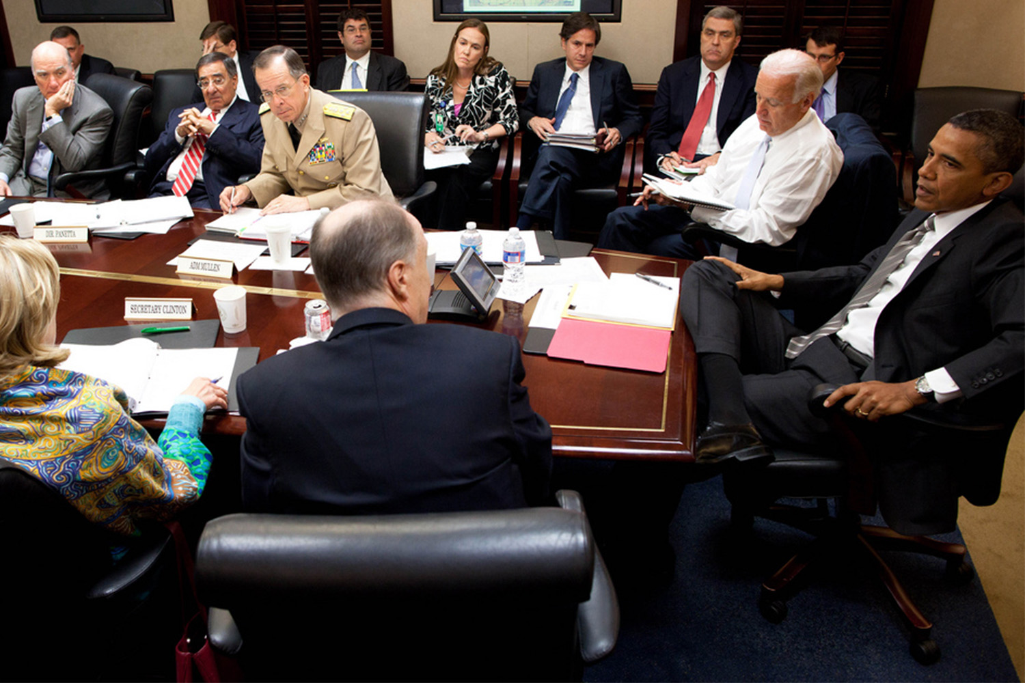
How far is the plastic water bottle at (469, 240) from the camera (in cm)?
225.0
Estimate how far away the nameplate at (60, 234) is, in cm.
247.5
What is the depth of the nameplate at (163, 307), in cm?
193.5
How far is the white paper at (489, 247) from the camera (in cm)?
233.2
